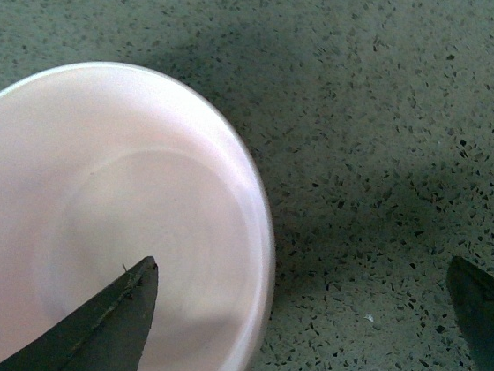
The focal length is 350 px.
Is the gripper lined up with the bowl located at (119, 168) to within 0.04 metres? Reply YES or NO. NO
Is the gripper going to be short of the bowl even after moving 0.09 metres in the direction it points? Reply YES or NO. NO
